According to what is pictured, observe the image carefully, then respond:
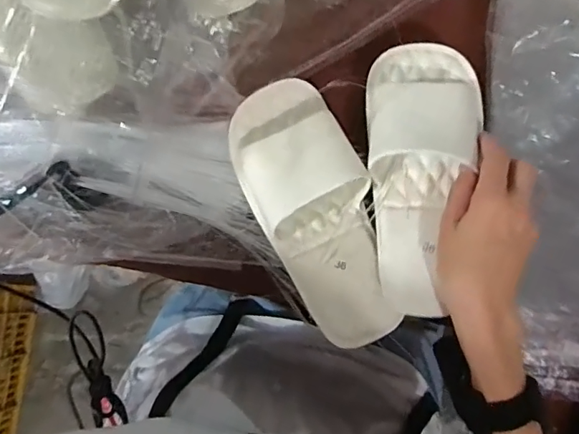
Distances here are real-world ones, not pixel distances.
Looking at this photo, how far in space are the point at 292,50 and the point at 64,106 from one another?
210 mm

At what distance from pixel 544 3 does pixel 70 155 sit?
0.447m

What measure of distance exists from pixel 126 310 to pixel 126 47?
3.132 feet

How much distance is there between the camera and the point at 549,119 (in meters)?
0.444

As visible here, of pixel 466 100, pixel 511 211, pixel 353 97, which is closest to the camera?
pixel 511 211

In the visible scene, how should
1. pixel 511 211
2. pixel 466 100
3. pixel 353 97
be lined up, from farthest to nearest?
pixel 353 97, pixel 466 100, pixel 511 211

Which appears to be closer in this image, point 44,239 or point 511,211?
point 511,211

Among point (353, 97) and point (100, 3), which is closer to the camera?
point (100, 3)

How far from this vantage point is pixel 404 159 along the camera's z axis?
0.422m

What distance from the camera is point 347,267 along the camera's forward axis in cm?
42.4

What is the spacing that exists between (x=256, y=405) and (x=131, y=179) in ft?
0.821

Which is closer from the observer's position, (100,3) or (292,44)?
(100,3)

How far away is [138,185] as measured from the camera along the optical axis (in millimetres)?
440

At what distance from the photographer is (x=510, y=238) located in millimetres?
343

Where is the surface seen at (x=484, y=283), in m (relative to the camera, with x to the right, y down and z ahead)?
(0.140, 0.048, 0.345)

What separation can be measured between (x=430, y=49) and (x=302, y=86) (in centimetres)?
11.7

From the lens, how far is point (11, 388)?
1.194 m

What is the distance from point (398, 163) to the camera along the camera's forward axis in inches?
16.68

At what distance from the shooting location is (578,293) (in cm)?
42.2

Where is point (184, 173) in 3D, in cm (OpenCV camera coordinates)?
(-9.3, -3.8, 44.3)

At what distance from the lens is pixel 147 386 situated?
0.598 meters

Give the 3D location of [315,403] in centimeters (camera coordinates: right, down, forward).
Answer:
(2.7, 19.1, 50.3)

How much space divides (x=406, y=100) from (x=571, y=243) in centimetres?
20.2
